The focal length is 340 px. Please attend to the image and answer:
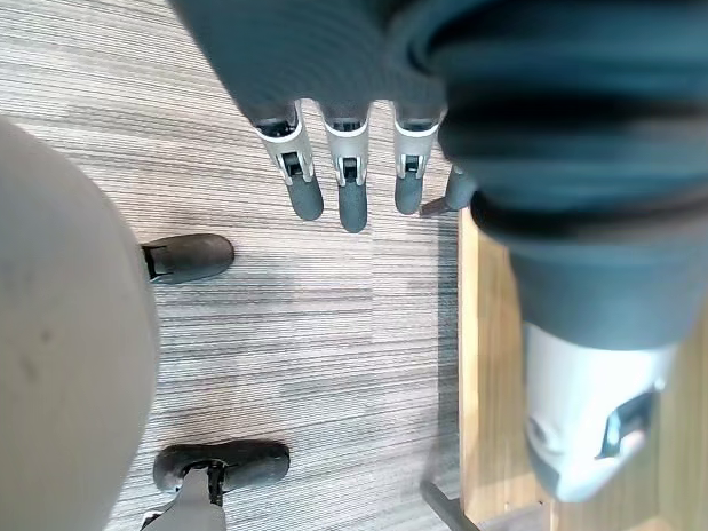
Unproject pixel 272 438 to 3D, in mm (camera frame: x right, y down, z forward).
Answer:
(-127, 274, 541)

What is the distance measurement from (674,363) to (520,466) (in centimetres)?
34.4

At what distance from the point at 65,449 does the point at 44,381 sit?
0.028m

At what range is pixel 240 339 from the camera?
52.7 centimetres

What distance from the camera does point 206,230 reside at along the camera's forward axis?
0.513 meters

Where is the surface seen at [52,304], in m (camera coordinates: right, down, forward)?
(-0.114, 0.015, 0.134)

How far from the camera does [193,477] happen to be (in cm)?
45.4

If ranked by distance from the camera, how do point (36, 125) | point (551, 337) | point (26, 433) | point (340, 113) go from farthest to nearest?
point (36, 125), point (26, 433), point (340, 113), point (551, 337)

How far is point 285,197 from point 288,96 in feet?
1.631

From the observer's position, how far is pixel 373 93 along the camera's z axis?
6.7cm

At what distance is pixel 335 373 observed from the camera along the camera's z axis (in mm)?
579

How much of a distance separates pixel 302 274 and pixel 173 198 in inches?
8.34

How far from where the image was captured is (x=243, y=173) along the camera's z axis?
1.748ft

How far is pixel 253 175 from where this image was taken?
0.537m

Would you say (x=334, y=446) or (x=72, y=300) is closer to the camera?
(x=72, y=300)

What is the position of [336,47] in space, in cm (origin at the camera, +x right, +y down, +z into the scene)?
(-0.2, -3.2, 5.2)

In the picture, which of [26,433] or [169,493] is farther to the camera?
[169,493]

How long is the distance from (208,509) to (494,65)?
501mm

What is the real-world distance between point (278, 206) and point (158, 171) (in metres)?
0.167

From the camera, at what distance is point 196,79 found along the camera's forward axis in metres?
0.513

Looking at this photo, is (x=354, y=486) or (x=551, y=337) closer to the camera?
(x=551, y=337)

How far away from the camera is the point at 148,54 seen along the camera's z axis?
1.614 ft

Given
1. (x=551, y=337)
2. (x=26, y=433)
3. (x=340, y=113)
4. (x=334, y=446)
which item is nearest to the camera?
(x=551, y=337)
